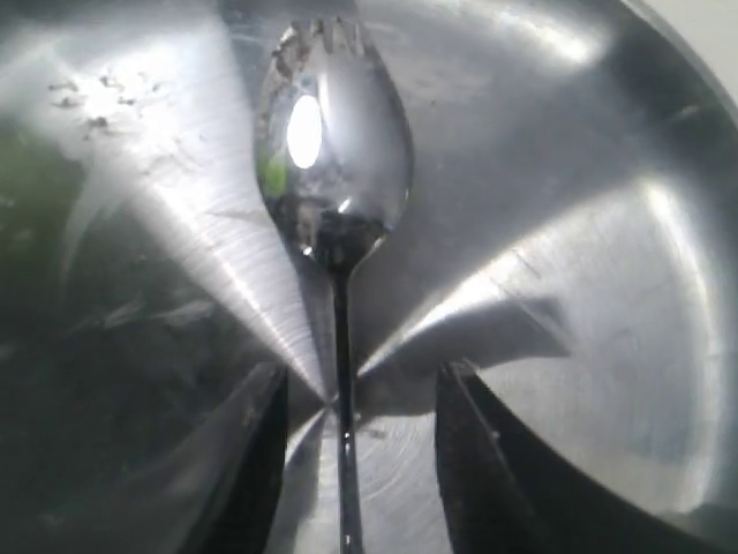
Pixel (115, 227) is at a depth of 143 millimetres.
The real-world distance between pixel (443, 268) and pixel (708, 504) is approximately 101 millimetres.
In camera coordinates, pixel (248, 534) has a depth of 85 millimetres.
Pixel (213, 522) is at a depth of 64 millimetres.
The Euclidean distance from pixel (248, 534) to pixel (115, 227) measures 88 millimetres.
A straight line from pixel (213, 522) to pixel (733, 499) would be 158 millimetres long.
Pixel (709, 226) lies at roughly 161 millimetres from the camera.
Measured from the camera, pixel (443, 268) is 157 millimetres away.
